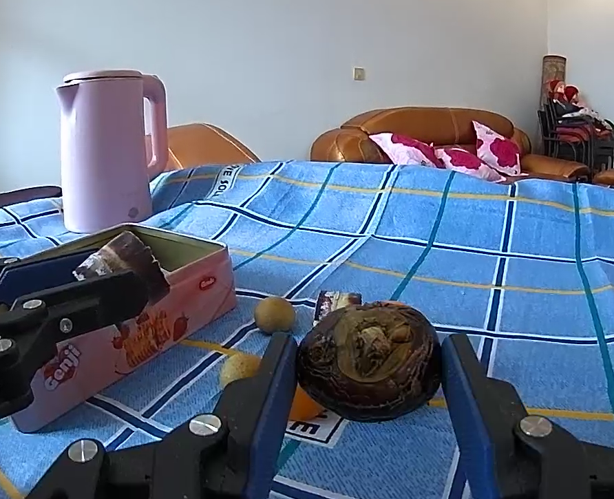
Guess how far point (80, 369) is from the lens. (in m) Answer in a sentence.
I'd estimate 0.21 m.

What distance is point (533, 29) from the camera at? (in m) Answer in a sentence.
Point (533, 29) sits about 3.53 m away.

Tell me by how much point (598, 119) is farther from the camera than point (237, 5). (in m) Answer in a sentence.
That's about 0.86 m.

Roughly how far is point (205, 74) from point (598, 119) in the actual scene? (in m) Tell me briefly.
Roughly 3.43 m.

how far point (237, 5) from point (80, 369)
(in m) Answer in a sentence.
It comes to 2.61 m.

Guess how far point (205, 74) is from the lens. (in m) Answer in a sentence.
I'd say 2.32 m.

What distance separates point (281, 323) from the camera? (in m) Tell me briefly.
Somewhere near 0.28 m.

